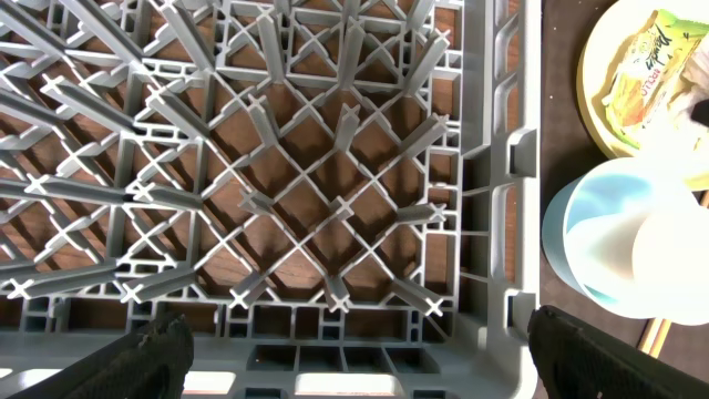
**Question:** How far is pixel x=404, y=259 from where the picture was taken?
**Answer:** It's about 29.1 cm away.

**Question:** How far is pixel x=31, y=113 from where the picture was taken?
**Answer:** It's about 24.0 cm away.

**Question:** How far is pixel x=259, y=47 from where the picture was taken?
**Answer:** It's about 28.4 cm away.

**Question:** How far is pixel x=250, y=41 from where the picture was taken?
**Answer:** It's about 28.0 cm away.

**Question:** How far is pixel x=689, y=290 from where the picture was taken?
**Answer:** It's about 21.8 cm away.

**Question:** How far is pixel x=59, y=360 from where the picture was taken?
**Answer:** It's about 20.6 cm away.

